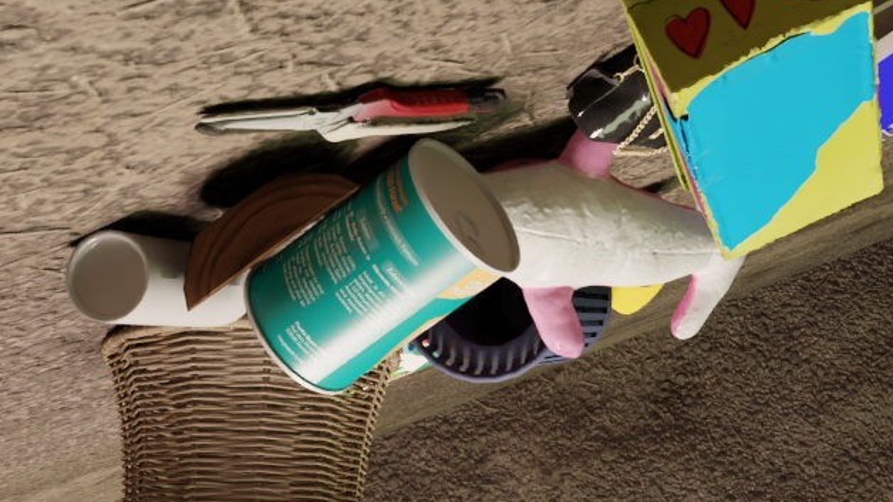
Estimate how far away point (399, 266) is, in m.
0.772
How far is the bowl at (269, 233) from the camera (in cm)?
74.7
